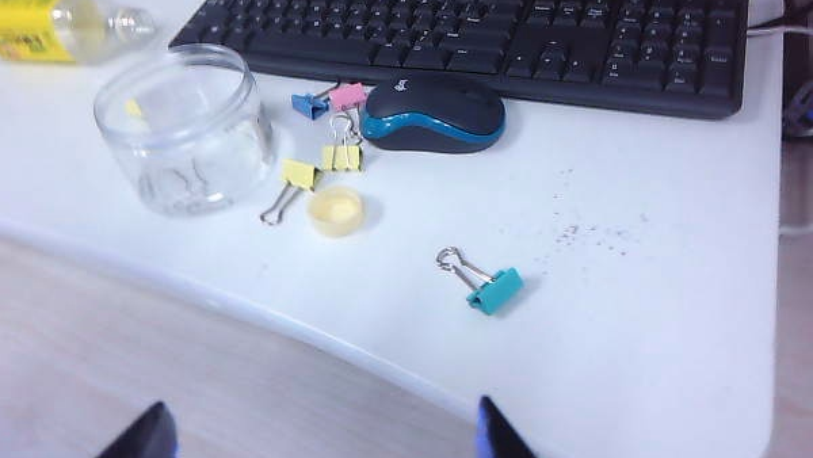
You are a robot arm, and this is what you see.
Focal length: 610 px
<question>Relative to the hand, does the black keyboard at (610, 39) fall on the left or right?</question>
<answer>Right</answer>
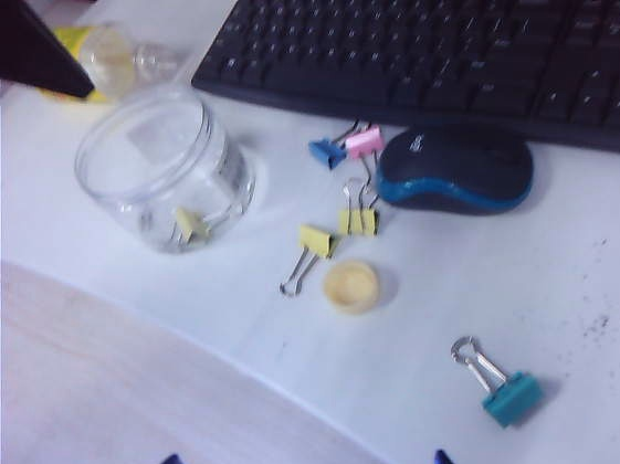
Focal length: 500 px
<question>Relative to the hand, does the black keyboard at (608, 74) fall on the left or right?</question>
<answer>Right</answer>
